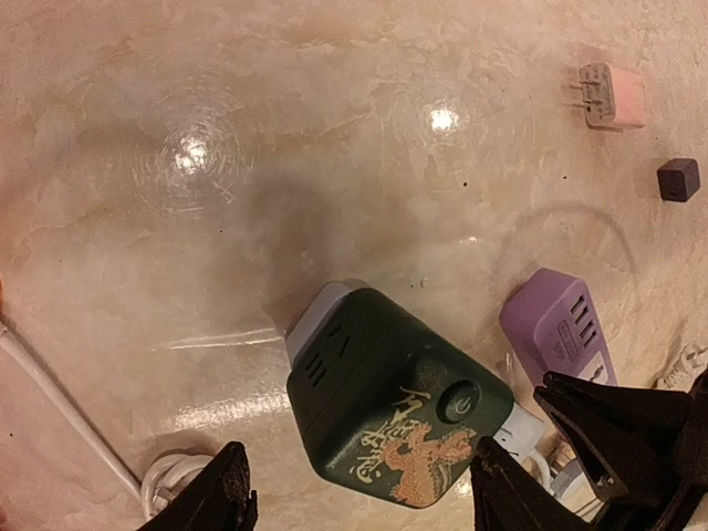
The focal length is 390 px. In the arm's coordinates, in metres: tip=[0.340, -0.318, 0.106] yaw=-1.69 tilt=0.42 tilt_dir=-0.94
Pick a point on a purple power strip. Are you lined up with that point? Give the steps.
Purple power strip: at (549, 320)
Going straight down, the gripper lands at: (346, 436)
Error right in the picture ≈ 0.130 m
Error up in the picture ≈ 0.001 m
Picture right, in the arm's axes = (cos(yaw), sin(yaw)) = (cos(-1.69), sin(-1.69)) = (-0.119, -0.993)
Picture up, in the arm's axes = (-sin(yaw), cos(yaw)) = (0.993, -0.119)
Move = error right × picture right + error up × picture up = 0.130 × (-0.119, -0.993) + 0.001 × (0.993, -0.119) = (-0.014, -0.129) m
Target = tip + move = (0.340, -0.318) + (-0.014, -0.129) = (0.326, -0.447) m
Distance to move = √((-0.014)² + (-0.129)²) = 0.130 m
Lined up (within 0.02 m)? 0.130 ≥ 0.02, so no
